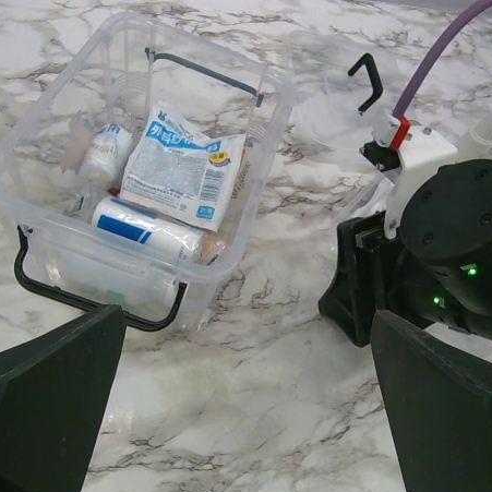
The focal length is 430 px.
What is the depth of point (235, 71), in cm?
38.2
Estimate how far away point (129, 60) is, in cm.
38.7
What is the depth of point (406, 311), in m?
0.31
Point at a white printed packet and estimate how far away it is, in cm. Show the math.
Position in the image: (179, 175)
Edge pixels: (136, 147), (234, 185)
Size in the image = sqrt((234 - 136)^2 + (185 - 147)^2) = 105 px
Real size ≈ 8.9 cm
Depth = focal length * real size / size in the image = 430 * 8.9 / 105 = 36.4 cm
